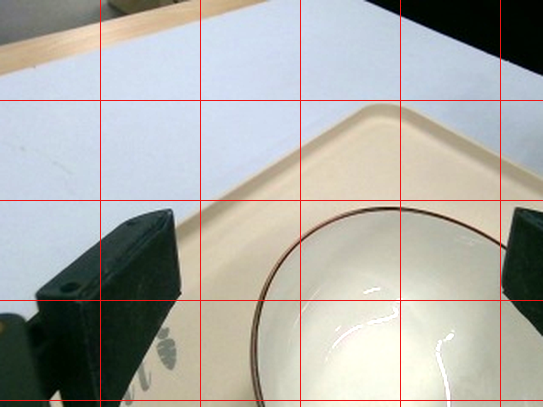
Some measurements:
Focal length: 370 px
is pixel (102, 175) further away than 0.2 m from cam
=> Yes
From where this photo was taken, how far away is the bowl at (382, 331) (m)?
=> Somewhere near 0.18 m.
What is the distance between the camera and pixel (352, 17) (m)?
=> Roughly 0.44 m.
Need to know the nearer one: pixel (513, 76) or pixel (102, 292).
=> Pixel (102, 292) is the nearer one.
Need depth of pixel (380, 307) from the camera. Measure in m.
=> 0.17 m from the camera.
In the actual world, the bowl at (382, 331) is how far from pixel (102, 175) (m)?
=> Close to 0.19 m.
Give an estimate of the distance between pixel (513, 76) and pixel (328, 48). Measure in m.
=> Best guess: 0.20 m.
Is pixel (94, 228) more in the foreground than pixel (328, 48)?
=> Yes
